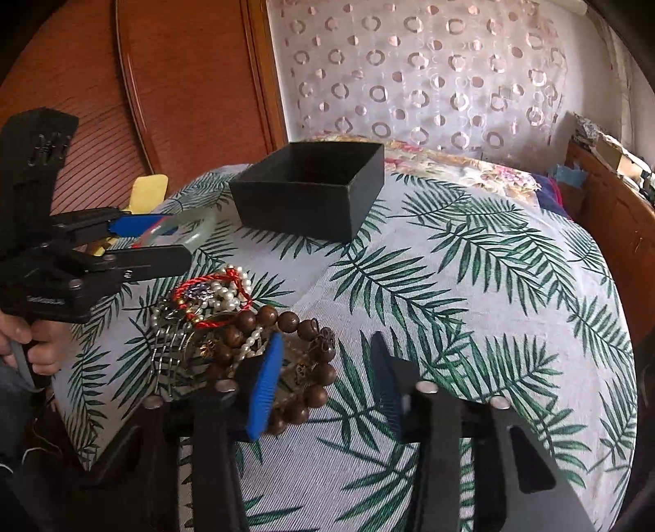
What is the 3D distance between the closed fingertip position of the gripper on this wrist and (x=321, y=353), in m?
0.011

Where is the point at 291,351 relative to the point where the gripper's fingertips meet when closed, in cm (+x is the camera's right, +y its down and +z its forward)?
(-2.2, 0.9, 1.9)

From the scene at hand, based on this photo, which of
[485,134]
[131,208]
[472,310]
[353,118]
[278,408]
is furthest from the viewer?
[353,118]

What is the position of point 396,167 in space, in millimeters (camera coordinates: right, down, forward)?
(315, -486, 1031)

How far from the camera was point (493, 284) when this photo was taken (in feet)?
0.557

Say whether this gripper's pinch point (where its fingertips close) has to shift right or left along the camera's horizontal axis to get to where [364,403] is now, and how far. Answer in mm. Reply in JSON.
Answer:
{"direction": "right", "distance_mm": 20}

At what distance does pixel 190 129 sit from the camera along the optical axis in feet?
2.647

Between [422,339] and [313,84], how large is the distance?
90.37 inches

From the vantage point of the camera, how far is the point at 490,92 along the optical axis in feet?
3.792

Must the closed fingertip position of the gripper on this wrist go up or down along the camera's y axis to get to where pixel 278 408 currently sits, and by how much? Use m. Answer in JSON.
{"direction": "down", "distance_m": 0.036}

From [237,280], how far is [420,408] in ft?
0.521

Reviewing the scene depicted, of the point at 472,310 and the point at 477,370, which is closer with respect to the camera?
the point at 477,370

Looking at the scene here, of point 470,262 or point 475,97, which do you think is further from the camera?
point 475,97

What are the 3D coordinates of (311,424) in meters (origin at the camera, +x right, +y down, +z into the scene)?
(-0.008, 0.081, 0.121)

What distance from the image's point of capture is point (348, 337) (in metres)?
0.158

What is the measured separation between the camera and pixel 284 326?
15.1 centimetres

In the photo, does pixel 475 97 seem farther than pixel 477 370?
Yes

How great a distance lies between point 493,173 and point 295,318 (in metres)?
1.262

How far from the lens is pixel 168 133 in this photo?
0.719 m

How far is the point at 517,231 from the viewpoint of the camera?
0.695 feet

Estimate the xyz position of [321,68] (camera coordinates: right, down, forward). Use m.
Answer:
(-0.037, -1.723, 1.563)

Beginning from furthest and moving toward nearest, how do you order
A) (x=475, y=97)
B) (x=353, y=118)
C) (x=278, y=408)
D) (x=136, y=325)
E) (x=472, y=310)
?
(x=353, y=118)
(x=475, y=97)
(x=136, y=325)
(x=472, y=310)
(x=278, y=408)

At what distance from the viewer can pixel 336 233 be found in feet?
0.718

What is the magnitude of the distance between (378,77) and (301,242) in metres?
1.993

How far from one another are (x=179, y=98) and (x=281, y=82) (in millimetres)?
1513

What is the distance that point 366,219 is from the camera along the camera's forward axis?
0.248m

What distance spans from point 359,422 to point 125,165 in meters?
1.014
